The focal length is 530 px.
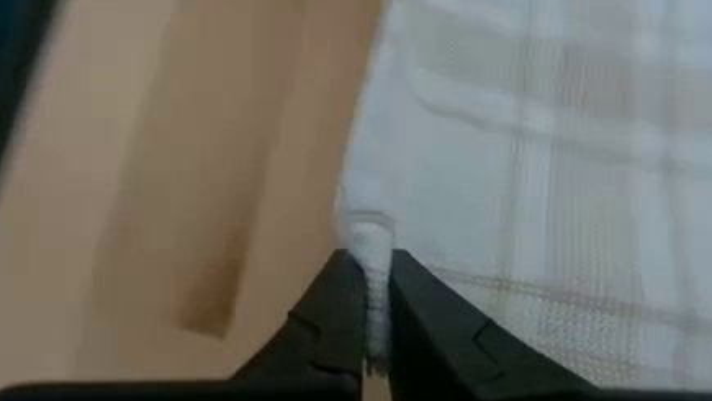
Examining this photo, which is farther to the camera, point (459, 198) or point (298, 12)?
point (298, 12)

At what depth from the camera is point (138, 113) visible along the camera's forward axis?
0.167 metres

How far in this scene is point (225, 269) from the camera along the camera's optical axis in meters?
0.151

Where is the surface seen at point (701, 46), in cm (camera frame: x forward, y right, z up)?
(14.5, 9.3, 4.2)

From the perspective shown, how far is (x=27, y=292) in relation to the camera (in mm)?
159

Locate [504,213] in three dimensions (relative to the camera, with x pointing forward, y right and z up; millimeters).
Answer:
(136, 37, -3)

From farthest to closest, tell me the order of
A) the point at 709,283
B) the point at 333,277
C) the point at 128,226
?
the point at 128,226 → the point at 709,283 → the point at 333,277

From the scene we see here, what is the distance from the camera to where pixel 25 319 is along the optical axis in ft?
0.515

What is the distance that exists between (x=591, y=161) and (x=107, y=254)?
140 millimetres

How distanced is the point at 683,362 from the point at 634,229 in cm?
3.2

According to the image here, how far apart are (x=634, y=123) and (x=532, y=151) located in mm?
28

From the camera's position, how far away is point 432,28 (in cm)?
14.7

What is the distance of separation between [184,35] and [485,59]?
0.318 ft

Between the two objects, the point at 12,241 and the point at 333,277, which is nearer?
the point at 333,277

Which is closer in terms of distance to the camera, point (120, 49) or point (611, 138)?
point (611, 138)

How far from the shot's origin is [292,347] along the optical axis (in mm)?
66

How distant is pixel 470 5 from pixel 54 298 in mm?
151

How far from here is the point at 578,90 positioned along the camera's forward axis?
145 mm

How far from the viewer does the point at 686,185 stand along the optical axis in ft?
0.451

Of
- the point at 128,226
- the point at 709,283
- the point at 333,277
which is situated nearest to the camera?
the point at 333,277

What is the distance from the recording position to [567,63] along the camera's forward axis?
14.7 centimetres

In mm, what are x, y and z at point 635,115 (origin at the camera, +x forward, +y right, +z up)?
(143, 74, 23)

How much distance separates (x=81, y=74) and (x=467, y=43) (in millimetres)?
127
